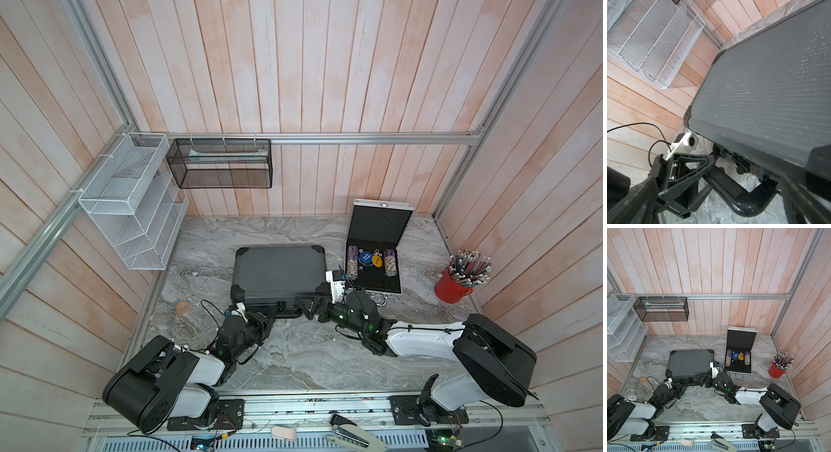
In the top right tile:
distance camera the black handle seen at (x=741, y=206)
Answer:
139 mm
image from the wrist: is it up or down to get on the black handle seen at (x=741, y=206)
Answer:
down
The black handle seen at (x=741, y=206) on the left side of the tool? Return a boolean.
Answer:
false
